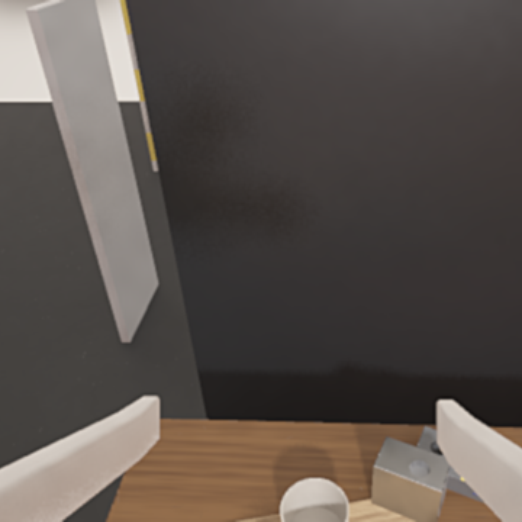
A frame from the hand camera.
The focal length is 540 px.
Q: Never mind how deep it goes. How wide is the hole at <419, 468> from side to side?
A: 1.8 centimeters
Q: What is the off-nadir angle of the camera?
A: 57°
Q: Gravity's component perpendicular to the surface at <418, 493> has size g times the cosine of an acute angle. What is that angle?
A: 90°
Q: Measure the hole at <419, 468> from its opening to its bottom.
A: 0.8 centimeters
